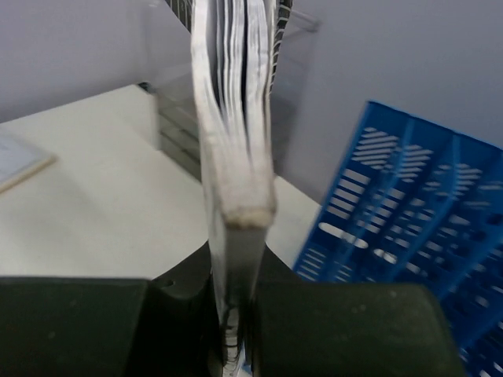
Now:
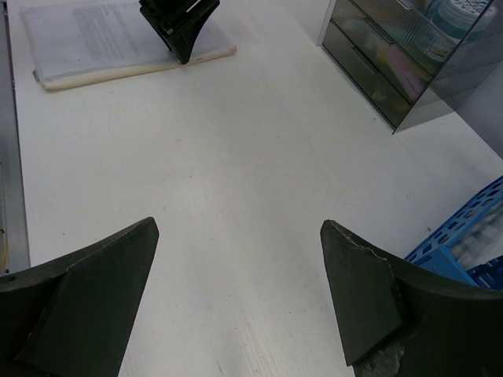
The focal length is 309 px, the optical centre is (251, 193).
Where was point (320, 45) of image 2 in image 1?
[159, 149]
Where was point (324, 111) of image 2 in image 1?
[172, 210]
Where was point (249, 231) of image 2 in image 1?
hidden
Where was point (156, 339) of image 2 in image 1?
out of view
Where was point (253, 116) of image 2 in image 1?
[107, 235]
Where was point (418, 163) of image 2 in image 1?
hidden
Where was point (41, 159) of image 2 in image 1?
out of view
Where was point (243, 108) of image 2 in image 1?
[96, 231]
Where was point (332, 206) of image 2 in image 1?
hidden
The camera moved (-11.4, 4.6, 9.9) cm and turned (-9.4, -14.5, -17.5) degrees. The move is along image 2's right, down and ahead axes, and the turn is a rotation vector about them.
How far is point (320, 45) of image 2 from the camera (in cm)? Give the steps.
In image 1: (159, 149)
Lens distortion: small
With the camera's turn undone = (159, 149) rotated by (9.4, 14.5, 17.5) degrees = (262, 84)
Parallax in x = 262 - 320 = -58 px
Pixels from centre = 262 - 251 = 11 px
Depth = (focal length * move right - pixels from centre * move ahead) / parallax = (309 * (-11.4) - 11 * 9.9) / (-58) = (-3522.6 - 108.9) / (-58) = -3631.5 / (-58) = 62.6 cm
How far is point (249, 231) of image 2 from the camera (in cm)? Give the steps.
In image 1: hidden, so can't triangulate
Depth ≈ 38.8 cm
